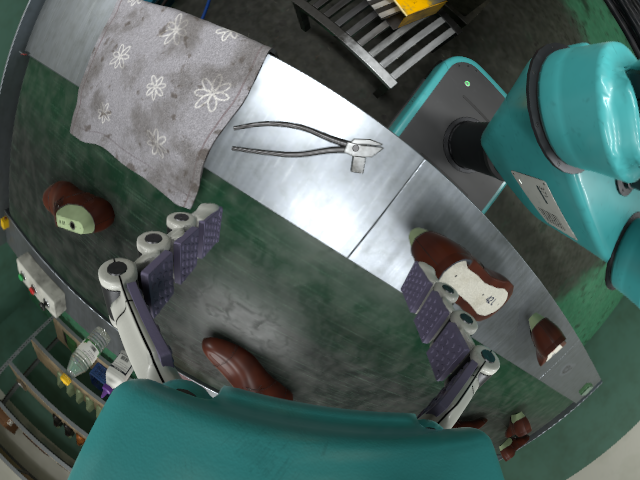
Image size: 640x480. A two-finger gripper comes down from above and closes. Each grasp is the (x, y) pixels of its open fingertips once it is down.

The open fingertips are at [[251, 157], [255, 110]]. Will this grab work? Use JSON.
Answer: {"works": false, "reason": "off_balance"}

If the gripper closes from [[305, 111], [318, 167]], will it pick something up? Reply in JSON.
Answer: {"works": true}

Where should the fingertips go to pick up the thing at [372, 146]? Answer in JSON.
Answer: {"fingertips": [[300, 164], [308, 117]]}

